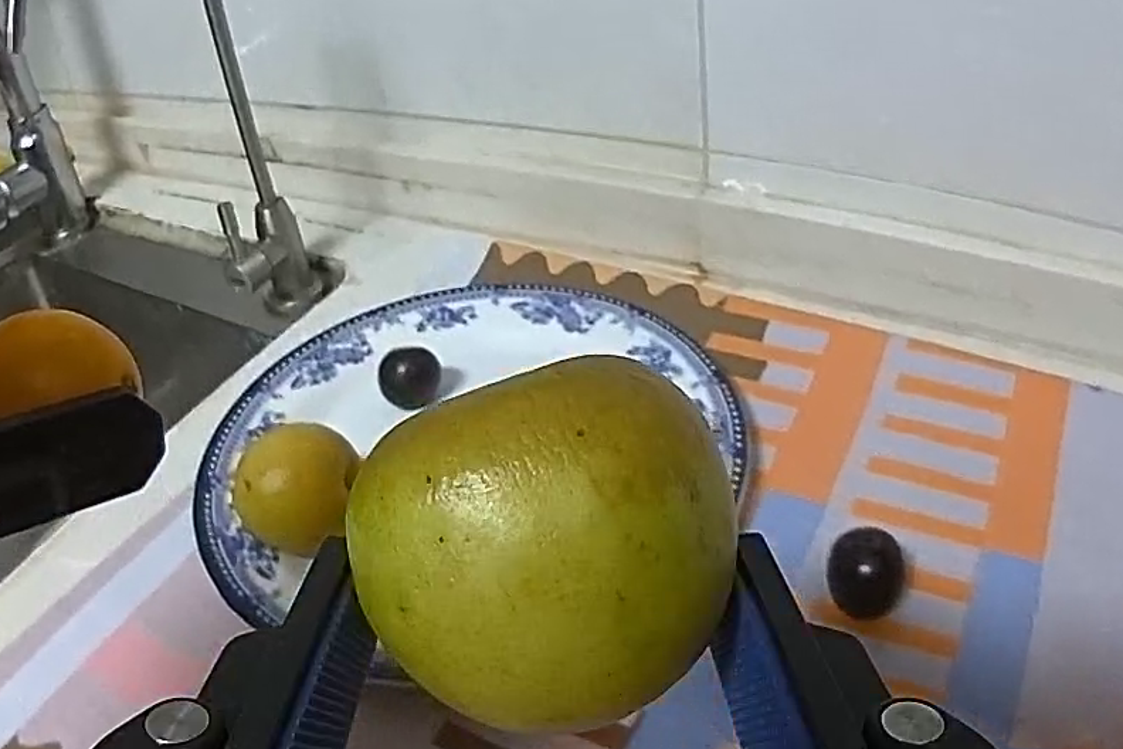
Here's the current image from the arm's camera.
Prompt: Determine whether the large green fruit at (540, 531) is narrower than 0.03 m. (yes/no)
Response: No

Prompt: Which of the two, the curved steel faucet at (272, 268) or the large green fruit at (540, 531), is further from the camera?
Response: The curved steel faucet

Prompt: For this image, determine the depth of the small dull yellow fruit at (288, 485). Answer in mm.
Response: 291 mm

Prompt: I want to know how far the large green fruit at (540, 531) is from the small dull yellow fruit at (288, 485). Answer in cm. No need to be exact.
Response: 22 cm

